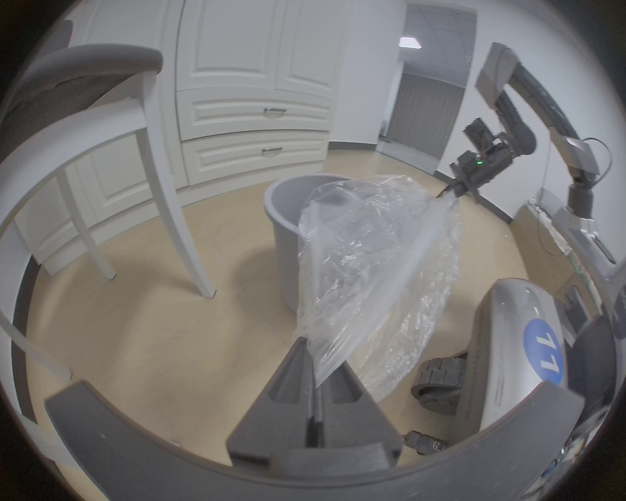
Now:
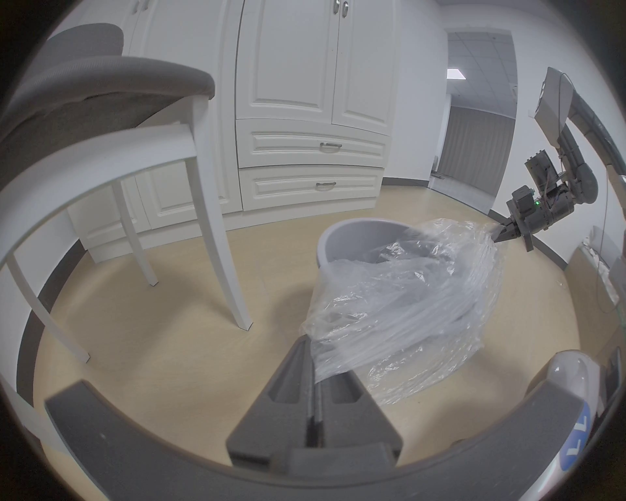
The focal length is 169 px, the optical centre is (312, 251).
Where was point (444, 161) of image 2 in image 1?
[393, 126]
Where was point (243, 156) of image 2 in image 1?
[185, 128]
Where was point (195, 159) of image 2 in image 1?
[145, 130]
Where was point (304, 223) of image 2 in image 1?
[253, 191]
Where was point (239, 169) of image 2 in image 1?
[181, 142]
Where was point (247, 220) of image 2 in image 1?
[195, 194]
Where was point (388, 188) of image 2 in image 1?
[335, 152]
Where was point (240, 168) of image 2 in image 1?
[182, 141]
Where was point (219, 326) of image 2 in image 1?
[185, 301]
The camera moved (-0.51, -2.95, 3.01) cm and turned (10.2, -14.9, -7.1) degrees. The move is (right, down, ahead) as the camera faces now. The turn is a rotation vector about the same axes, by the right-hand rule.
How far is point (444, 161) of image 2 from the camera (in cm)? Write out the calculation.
Same point in image 1: (393, 126)
Lens distortion: too large to triangulate
Depth by eye ≈ 446.2 cm
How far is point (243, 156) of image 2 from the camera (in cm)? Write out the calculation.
Same point in image 1: (185, 128)
Lens distortion: too large to triangulate
Depth by eye ≈ 55.9 cm
